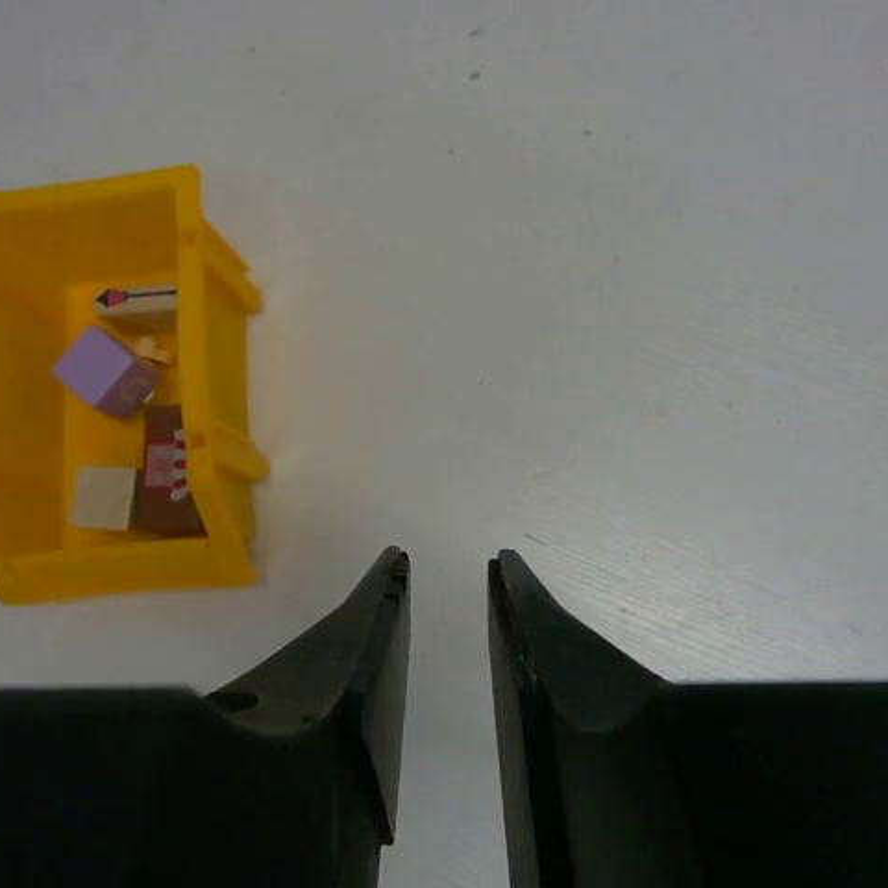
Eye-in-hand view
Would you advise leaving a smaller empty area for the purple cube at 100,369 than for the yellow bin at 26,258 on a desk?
Yes.
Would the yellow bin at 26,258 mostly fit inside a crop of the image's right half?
No.
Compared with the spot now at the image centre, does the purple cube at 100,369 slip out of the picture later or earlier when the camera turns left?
Later.
